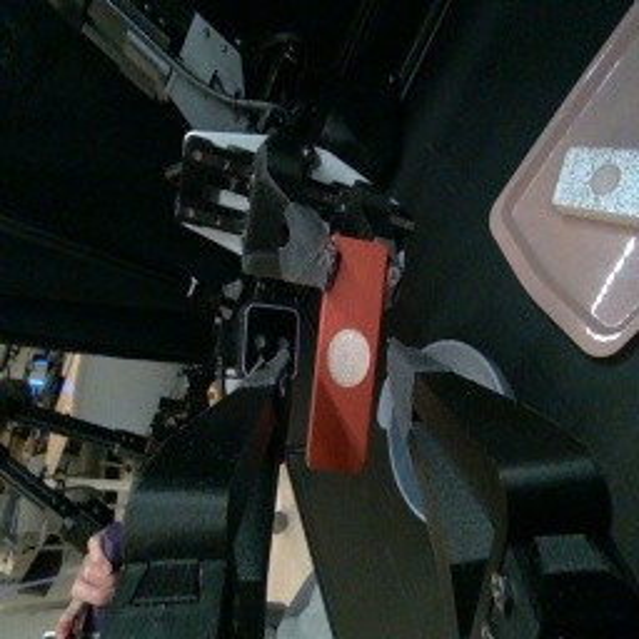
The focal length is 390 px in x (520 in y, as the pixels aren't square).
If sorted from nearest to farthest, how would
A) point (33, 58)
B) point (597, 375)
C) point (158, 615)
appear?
point (158, 615) → point (597, 375) → point (33, 58)

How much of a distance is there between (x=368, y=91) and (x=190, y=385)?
0.651 meters

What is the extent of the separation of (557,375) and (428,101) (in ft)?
1.042

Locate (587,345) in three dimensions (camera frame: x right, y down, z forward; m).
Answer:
(0.203, 0.016, 0.296)

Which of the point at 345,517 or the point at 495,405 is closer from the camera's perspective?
the point at 495,405

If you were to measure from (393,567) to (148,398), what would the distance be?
1.059 m

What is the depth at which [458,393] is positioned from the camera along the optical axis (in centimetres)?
10.1

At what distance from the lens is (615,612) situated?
0.064 m

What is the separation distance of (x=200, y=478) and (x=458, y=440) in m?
0.057

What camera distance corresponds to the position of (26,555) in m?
3.049

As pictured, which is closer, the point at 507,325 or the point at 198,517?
the point at 198,517

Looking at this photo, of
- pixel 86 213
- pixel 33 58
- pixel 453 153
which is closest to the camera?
pixel 453 153

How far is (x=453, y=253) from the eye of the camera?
42.6 cm

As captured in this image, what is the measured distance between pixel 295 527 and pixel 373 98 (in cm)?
157.0

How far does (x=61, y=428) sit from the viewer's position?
724mm

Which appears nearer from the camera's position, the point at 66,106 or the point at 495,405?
the point at 495,405

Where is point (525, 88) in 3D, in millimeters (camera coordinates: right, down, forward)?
(208, -175, 396)

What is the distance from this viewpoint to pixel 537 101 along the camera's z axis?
0.381m

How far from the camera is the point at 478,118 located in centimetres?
43.7

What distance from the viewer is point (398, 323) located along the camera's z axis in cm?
46.9

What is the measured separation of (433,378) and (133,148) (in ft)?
2.382

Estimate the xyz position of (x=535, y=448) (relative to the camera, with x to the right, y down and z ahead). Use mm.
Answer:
(43, 19, 78)

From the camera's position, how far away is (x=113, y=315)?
879 millimetres
